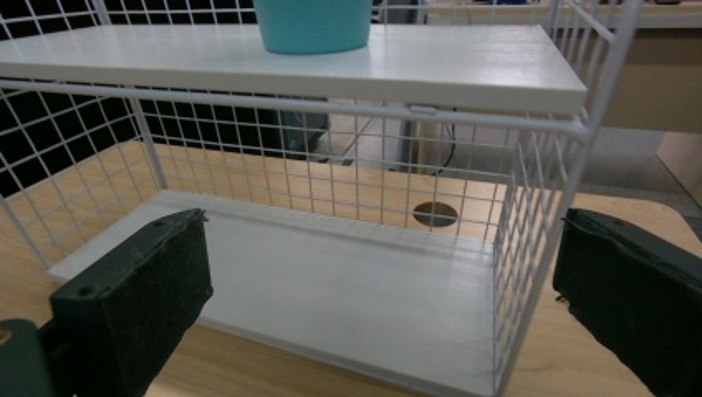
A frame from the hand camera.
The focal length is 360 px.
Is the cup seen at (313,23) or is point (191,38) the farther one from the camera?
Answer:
Point (191,38).
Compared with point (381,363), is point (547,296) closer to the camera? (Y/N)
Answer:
N.
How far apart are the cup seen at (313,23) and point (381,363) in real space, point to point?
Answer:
0.208 m.
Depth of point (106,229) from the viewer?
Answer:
0.387 m.
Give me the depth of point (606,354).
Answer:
0.252 m.
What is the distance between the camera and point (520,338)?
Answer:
0.179 m.
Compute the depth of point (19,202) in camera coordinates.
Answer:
0.469 m.
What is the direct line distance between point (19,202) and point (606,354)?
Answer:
0.662 m.
